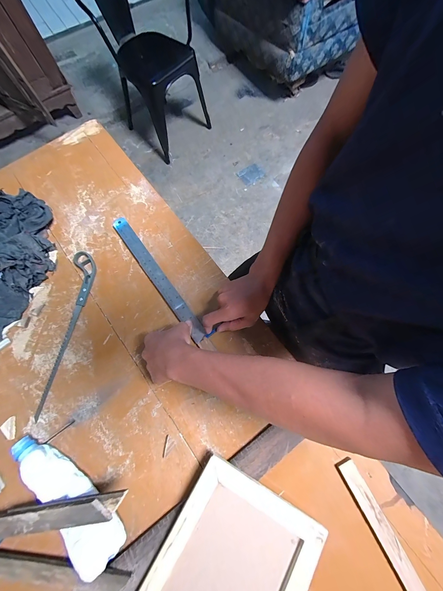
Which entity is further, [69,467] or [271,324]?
[271,324]

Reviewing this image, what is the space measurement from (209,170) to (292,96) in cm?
86.7

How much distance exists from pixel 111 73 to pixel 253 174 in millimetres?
1330

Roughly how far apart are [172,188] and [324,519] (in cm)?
159.2

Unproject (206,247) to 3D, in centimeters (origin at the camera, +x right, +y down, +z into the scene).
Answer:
(-8.8, -28.6, 138.9)

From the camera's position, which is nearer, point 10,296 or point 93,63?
point 10,296

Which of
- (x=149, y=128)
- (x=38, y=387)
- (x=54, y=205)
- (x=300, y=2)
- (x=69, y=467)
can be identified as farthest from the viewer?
(x=149, y=128)

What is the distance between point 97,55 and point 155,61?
94.2 centimetres

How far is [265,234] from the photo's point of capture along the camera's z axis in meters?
1.406

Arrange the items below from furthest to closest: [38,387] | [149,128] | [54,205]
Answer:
[149,128]
[54,205]
[38,387]

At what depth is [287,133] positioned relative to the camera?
5.280 feet

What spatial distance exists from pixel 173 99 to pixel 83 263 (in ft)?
5.902

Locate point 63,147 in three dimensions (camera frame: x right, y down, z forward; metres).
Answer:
(-0.392, -0.368, 0.581)

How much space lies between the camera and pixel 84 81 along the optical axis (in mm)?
1670

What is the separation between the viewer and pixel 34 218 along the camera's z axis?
49.0cm

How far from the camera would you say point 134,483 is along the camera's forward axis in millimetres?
394

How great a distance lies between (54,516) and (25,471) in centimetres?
9.1

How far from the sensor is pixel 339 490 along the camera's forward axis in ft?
1.320

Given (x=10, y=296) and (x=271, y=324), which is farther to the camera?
(x=271, y=324)

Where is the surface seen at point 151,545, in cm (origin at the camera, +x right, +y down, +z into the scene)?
(-10.7, 38.3, 35.8)

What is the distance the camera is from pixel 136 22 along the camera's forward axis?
180.6 centimetres

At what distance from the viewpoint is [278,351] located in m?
0.444

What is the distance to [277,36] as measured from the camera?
1.335 m
